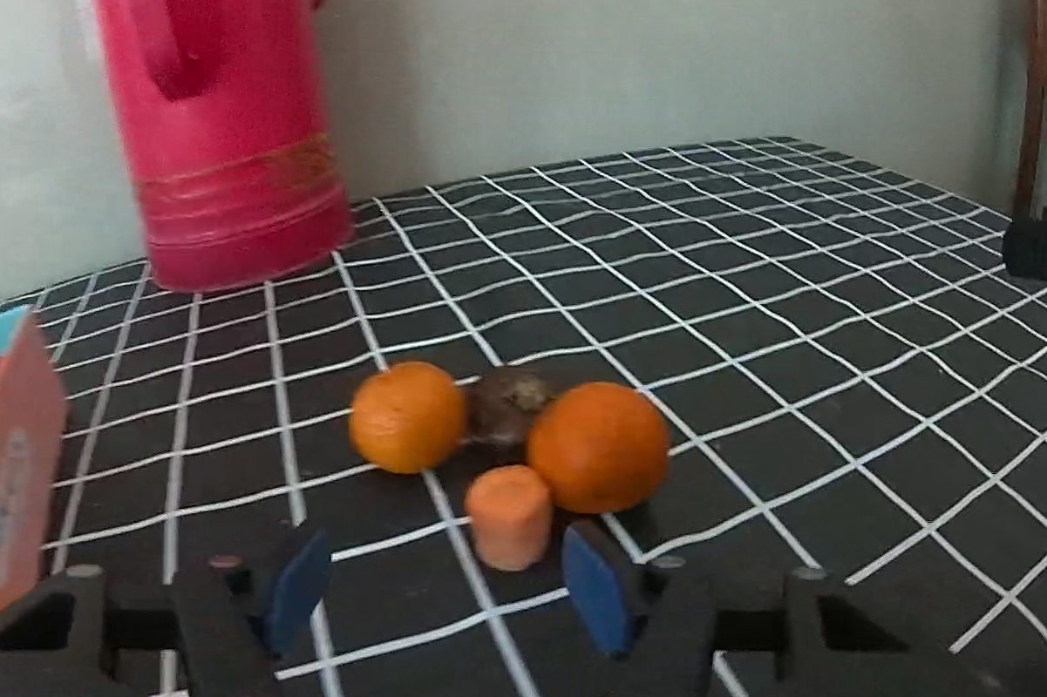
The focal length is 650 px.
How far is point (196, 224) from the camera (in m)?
0.364
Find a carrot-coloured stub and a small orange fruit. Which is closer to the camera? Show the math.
Carrot-coloured stub: pixel (507, 502), depth: about 17.0 cm
Small orange fruit: pixel (405, 411), depth: about 20.3 cm
Compare the depths: 17.0 < 20.3
Closer to the camera: carrot-coloured stub
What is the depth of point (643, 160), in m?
0.530
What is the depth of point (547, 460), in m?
0.178
